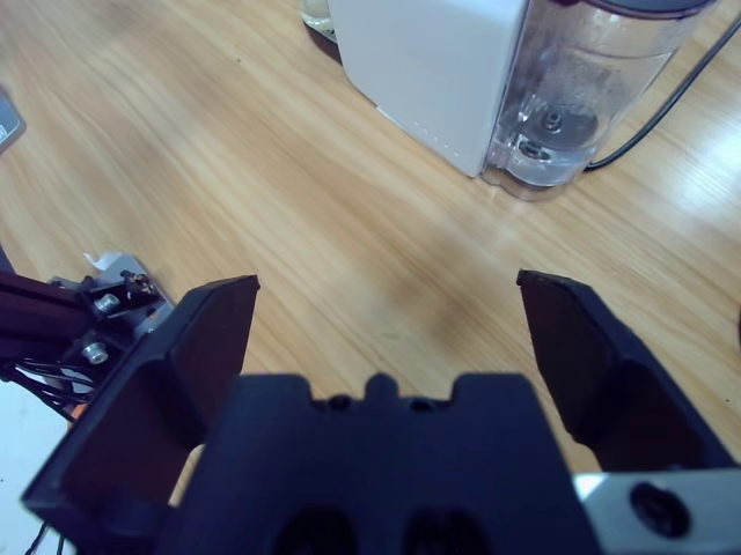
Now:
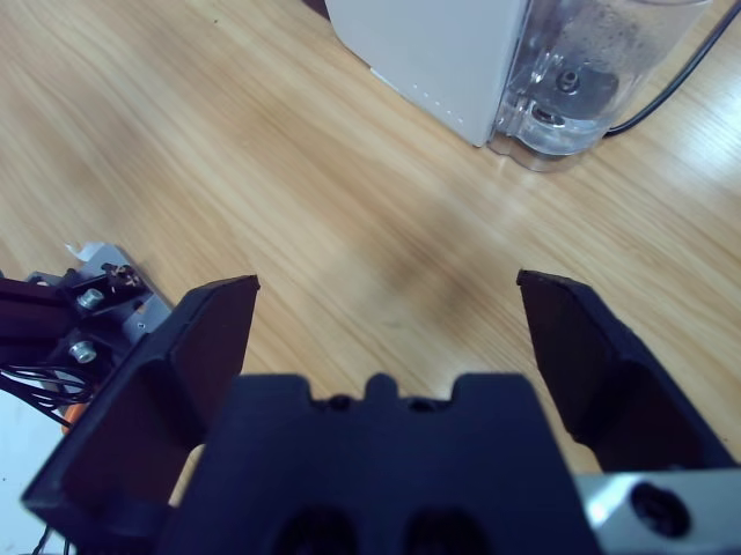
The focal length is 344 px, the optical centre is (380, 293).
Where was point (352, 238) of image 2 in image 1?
[356, 256]
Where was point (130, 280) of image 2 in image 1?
[145, 287]
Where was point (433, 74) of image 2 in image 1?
[433, 113]
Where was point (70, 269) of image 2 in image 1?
[87, 277]
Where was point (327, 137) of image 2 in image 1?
[335, 165]
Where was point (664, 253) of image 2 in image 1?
[642, 276]
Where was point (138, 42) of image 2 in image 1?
[166, 75]
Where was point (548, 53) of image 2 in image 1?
[532, 97]
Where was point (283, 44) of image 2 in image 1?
[299, 84]
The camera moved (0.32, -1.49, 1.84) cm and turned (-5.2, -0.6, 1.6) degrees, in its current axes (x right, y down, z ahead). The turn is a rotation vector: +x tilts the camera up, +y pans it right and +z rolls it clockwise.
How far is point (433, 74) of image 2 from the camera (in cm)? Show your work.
Same point in image 1: (433, 113)
Lens distortion: small
With the camera's turn undone = (433, 113) rotated by (5.2, 0.6, -1.6) degrees = (434, 69)
Disparity in y = 69 - 74 = -5 px, too small to triangulate
Depth by eye ≈ 24.3 cm
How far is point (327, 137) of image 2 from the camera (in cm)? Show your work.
Same point in image 1: (335, 165)
Lens distortion: small
With the camera's turn undone = (335, 165) rotated by (5.2, 0.6, -1.6) degrees = (333, 130)
Disparity in y = 130 - 137 = -7 px, too small to triangulate
Depth by eye ≈ 29.8 cm
